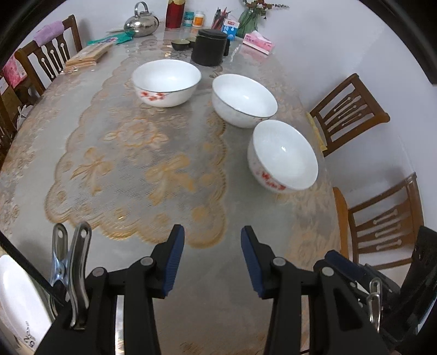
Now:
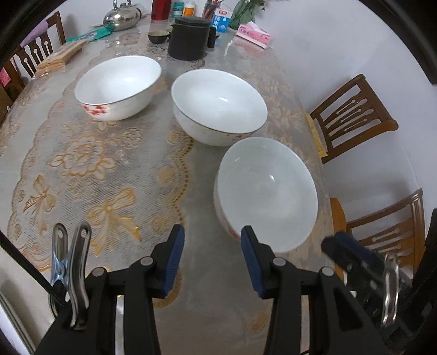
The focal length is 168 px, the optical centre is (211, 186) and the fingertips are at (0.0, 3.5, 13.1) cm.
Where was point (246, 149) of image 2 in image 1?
[267, 128]
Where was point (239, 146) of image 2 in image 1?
[262, 125]
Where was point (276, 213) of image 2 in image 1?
[289, 172]
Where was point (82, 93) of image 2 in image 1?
[138, 83]
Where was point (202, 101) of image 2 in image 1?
[232, 96]
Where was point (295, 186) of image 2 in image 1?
[301, 156]
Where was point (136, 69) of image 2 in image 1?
[178, 70]
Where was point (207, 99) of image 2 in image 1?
[235, 96]
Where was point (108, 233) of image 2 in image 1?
[166, 187]
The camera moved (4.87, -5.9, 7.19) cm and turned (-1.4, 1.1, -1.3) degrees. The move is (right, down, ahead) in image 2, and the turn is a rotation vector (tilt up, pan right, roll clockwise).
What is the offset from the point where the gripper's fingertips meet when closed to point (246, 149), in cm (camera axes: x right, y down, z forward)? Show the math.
Match in image 1: (267, 128)
Lens distortion: too large to triangulate
Depth ≈ 17.2 cm
Right of the camera ≈ 3.7 cm
Down from the camera ≈ -3.9 cm
Offset = (right, down, depth) − fingertips = (3.7, -3.9, 17.2) − (0.0, 3.5, 13.1) = (3.7, -7.4, 4.1) cm
Between the fingers? no
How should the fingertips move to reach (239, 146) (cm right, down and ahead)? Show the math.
Match in image 1: (262, 125)
Lens distortion: too large to triangulate
Depth ≈ 16.5 cm
Right of the camera ≈ 2.8 cm
Down from the camera ≈ -4.1 cm
Offset = (right, down, depth) − fingertips = (2.8, -4.1, 16.5) − (0.0, 3.5, 13.1) = (2.8, -7.6, 3.4) cm
Between the fingers? no
